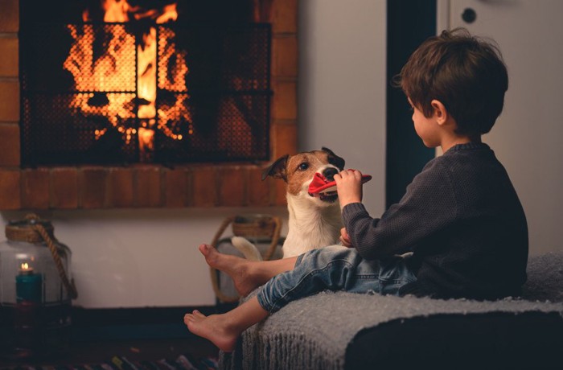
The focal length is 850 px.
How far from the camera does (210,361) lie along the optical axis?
2.83 m

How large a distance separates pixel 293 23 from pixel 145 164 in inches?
31.3

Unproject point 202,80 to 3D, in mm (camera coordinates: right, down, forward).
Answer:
(-310, -411, 3338)

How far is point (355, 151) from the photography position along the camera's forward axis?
3422 millimetres

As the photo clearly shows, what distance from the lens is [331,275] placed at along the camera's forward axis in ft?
6.50

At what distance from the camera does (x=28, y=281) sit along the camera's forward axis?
300 centimetres

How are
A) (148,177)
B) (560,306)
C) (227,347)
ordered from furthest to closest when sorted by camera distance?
(148,177), (227,347), (560,306)

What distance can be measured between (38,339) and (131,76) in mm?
1044

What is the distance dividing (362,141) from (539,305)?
177cm

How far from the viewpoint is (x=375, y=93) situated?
135 inches

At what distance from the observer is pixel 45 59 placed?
10.7 ft

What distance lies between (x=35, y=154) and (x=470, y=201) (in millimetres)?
2017

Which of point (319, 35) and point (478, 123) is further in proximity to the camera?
point (319, 35)

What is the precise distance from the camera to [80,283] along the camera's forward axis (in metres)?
3.31

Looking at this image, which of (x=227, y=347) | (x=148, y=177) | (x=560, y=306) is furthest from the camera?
(x=148, y=177)

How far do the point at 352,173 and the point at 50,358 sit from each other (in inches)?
57.0

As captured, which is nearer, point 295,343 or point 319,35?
point 295,343

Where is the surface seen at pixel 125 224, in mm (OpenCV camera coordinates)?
(-609, 152, 3320)

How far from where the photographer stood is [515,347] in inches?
62.2

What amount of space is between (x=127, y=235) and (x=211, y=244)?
13.5 inches

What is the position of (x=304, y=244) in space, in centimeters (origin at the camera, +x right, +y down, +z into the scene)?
(7, 17, 251)

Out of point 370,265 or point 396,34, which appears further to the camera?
point 396,34

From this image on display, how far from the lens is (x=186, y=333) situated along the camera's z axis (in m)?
3.29
